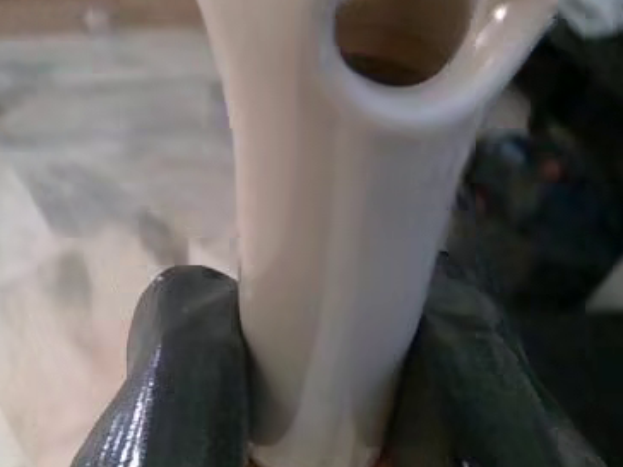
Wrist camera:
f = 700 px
<question>State how much farther from the camera the spot at pixel (581, 319) is than the spot at pixel (293, 115). [inches] Round it.</question>
<answer>33 in</answer>
<question>How far back from the lens is the spot at pixel (302, 435), in inches? Round it.</question>
<answer>3 in</answer>
<question>Please give distance of the glossy cream broom handle @ (334, 195) from the spot at pixel (581, 319). [inches] Round it.</question>
<answer>36 in</answer>
<question>Tell me if the glossy cream broom handle @ (334, 195) is nearer to the camera than 2 in.</question>
<answer>No</answer>
